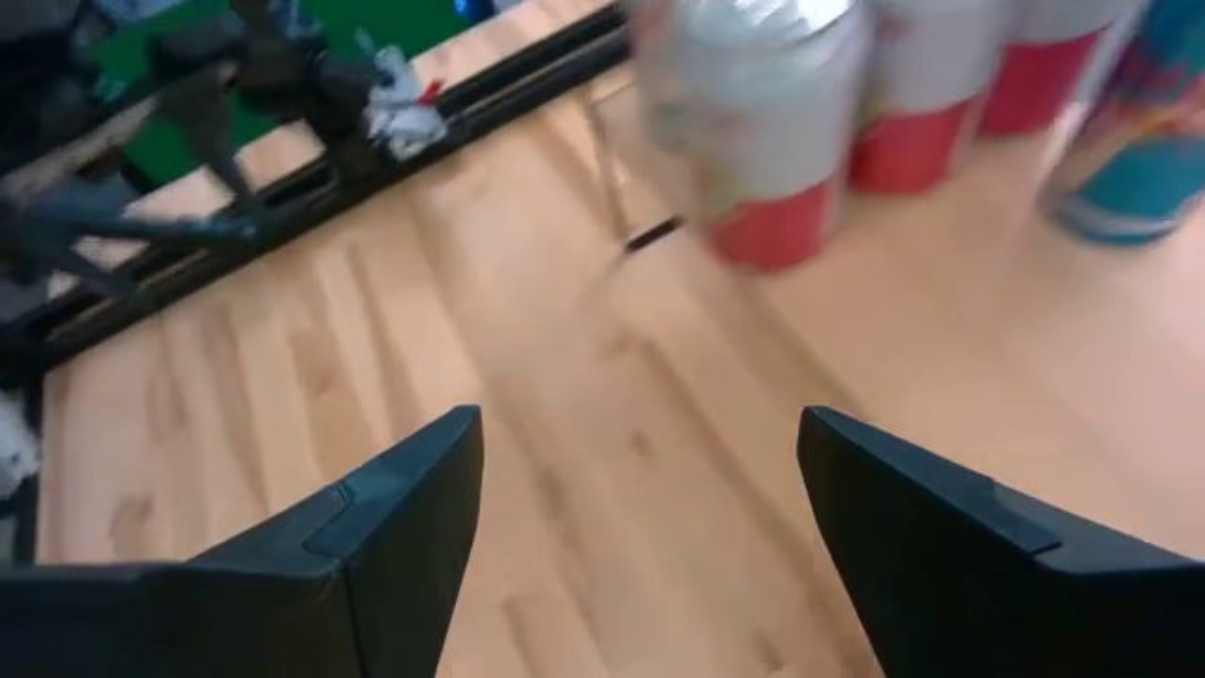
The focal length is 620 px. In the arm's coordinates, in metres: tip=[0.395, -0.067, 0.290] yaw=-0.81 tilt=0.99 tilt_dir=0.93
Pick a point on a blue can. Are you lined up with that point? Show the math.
Blue can: pixel (1126, 179)
Spot straight below the gripper: (750, 659)
Offset right in the picture ≈ 0.175 m
Offset up in the picture ≈ 0.140 m
Picture right, in the arm's axes = (cos(yaw), sin(yaw)) = (cos(-0.81), sin(-0.81)) = (0.689, -0.724)
Picture up, in the arm's axes = (-sin(yaw), cos(yaw)) = (0.724, 0.689)
Move = offset right × picture right + offset up × picture up = 0.175 × (0.689, -0.724) + 0.140 × (0.724, 0.689) = (0.222, -0.030) m
Goal = tip + move = (0.395, -0.067) + (0.222, -0.030) = (0.617, -0.097) m
Length of the move = √(0.222² + (-0.030)²) = 0.224 m
Lined up (within 0.02 m)? 0.224 ≥ 0.02, so no
